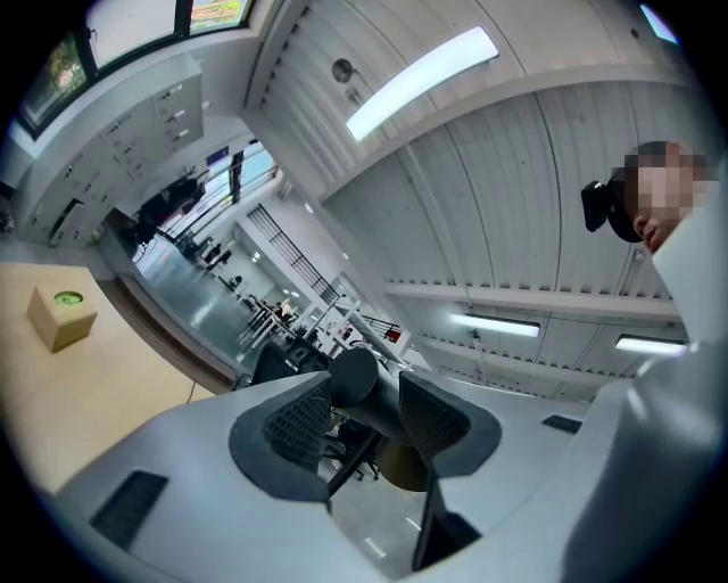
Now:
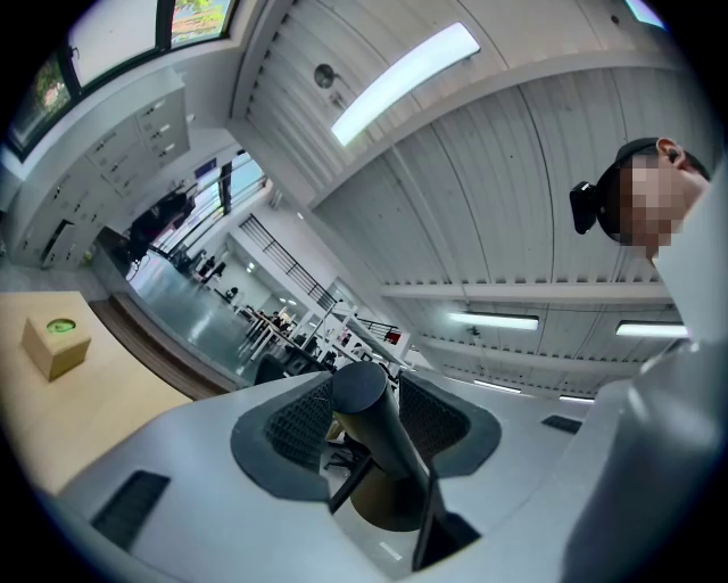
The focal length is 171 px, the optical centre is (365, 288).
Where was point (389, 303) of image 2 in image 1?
[392, 301]
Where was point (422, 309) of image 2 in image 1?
[424, 309]
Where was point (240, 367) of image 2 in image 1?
[240, 354]
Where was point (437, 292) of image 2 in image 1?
[441, 292]
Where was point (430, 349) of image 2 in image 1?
[430, 349]
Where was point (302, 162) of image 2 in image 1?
[314, 155]
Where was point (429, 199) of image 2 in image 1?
[439, 200]
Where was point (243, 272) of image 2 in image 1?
[249, 261]
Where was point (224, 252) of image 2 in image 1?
[231, 240]
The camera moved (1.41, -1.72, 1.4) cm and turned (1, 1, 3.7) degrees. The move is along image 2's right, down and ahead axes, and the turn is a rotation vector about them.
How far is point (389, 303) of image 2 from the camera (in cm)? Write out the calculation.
In image 1: (392, 301)
Lens distortion: small
With the camera's turn undone = (392, 301) rotated by (-1, -1, -3.7) degrees = (390, 302)
Disparity in x = 390 - 389 = 1 px, too small to triangulate
Estimated depth ≈ 350.0 cm
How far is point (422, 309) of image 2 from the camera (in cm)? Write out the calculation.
In image 1: (424, 309)
Lens distortion: small
With the camera's turn undone = (424, 309) rotated by (-1, -1, -3.7) degrees = (422, 308)
Disparity in y = 308 - 309 = -1 px, too small to triangulate
Estimated depth ≈ 319.0 cm
